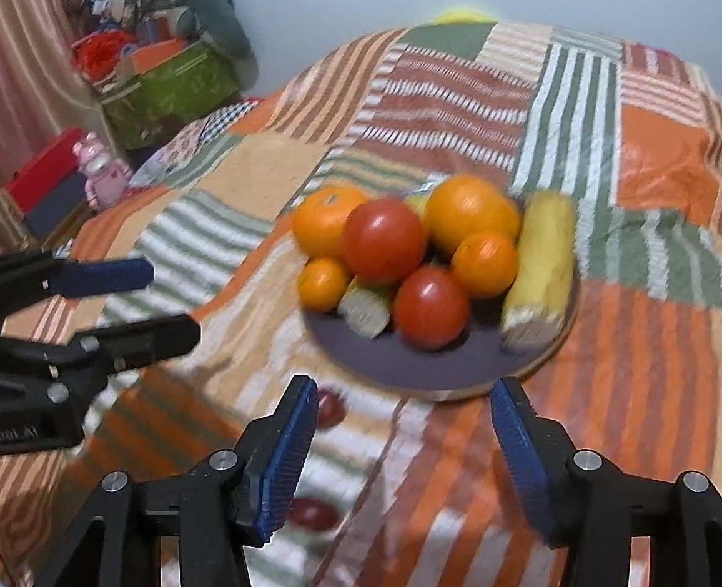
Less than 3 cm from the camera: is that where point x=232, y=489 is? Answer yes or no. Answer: no
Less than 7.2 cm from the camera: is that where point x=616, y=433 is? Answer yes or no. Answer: no
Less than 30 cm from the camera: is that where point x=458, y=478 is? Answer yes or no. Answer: yes
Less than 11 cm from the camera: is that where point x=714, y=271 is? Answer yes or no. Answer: no
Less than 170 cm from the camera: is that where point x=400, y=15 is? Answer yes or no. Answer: yes
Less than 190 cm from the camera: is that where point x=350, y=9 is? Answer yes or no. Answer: yes
